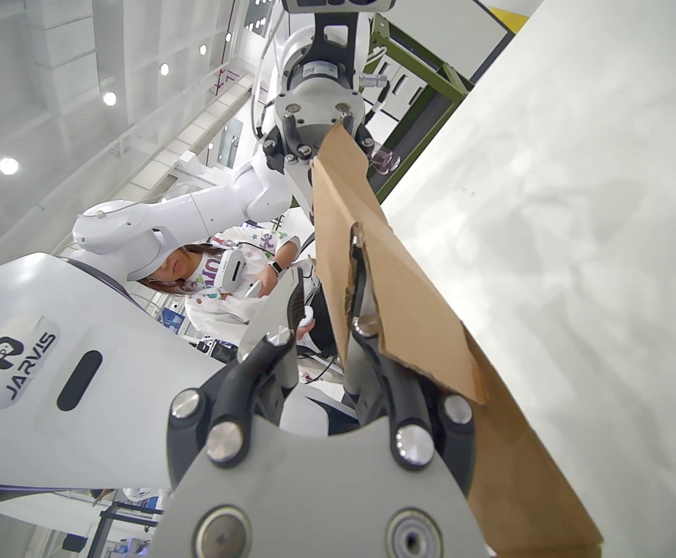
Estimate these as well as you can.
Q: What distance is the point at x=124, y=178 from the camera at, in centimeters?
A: 458.6
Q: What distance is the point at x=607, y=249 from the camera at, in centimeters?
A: 19.2
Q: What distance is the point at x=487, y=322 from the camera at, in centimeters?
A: 27.8
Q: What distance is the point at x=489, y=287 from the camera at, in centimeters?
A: 29.0
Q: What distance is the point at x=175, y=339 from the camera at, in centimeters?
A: 39.6
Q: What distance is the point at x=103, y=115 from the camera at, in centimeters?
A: 373.9
